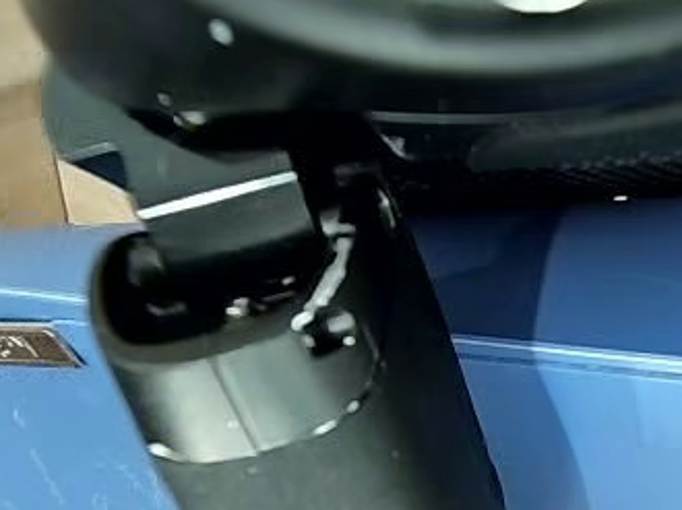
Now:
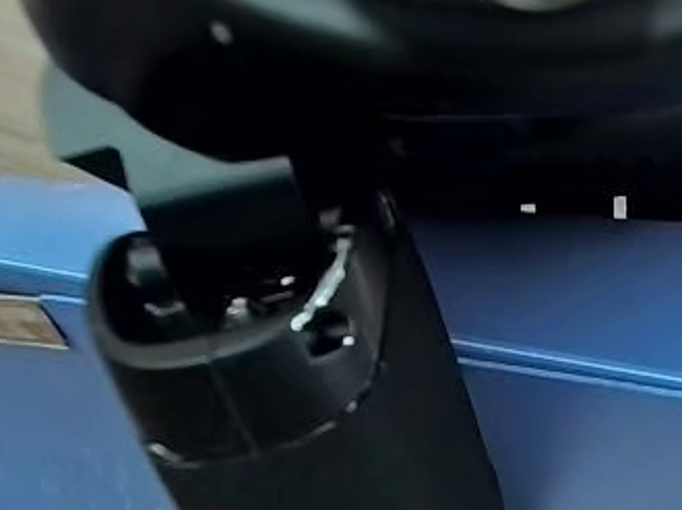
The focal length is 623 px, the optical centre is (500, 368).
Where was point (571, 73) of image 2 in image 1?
on the gripper
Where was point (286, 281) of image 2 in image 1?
on the gripper
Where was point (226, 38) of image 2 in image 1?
on the gripper
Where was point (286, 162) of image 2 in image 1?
on the gripper
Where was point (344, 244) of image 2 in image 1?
on the gripper
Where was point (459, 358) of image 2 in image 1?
on the gripper
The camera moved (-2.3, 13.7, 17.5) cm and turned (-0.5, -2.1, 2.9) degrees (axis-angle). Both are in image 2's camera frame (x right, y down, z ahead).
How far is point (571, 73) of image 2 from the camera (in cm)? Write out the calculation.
Match in image 1: it moves with the camera, so can't triangulate
Estimated depth ~ 5.0 cm
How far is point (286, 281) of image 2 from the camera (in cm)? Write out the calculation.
Match in image 1: it moves with the camera, so can't triangulate
Estimated depth ~ 5.3 cm
